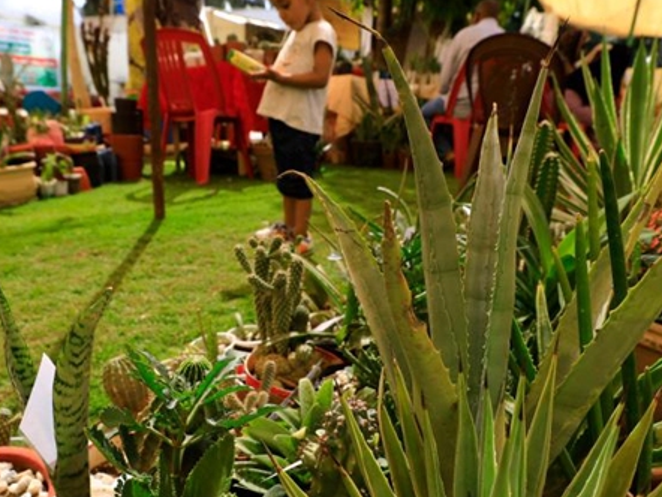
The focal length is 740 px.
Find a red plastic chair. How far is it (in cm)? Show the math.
Pixel: (195, 99)
Opposite edges: (166, 29), (249, 175)
Size in the image = sqrt((249 - 166)^2 + (175 - 29)^2) = 168 px
Actual size: about 75.1 cm
Distance from the camera = focal length * actual size / size in the image = 740 * 75.1 / 168 = 330.8 cm
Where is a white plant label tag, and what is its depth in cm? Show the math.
Pixel: (41, 413)
Opposite edges: (41, 458), (42, 354)
Size in the image = sqrt((42 - 41)^2 + (458 - 354)^2) = 104 px
Actual size: about 9.3 cm
Distance from the camera = focal length * actual size / size in the image = 740 * 9.3 / 104 = 66.2 cm
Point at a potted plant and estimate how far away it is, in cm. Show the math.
Pixel: (280, 321)
Opposite edges: (268, 238), (289, 395)
Size in the image = sqrt((289 - 268)^2 + (395 - 238)^2) = 158 px
Actual size: about 23.1 cm
Distance from the camera = focal length * actual size / size in the image = 740 * 23.1 / 158 = 108.2 cm
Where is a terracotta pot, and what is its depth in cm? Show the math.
Pixel: (285, 389)
Opposite edges: (244, 383), (343, 361)
Size in the image = sqrt((343 - 244)^2 + (383 - 361)^2) = 101 px
Actual size: about 14.7 cm
Distance from the camera = focal length * actual size / size in the image = 740 * 14.7 / 101 = 107.7 cm
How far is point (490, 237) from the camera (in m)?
0.587
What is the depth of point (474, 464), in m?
0.506
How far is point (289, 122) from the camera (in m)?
1.920
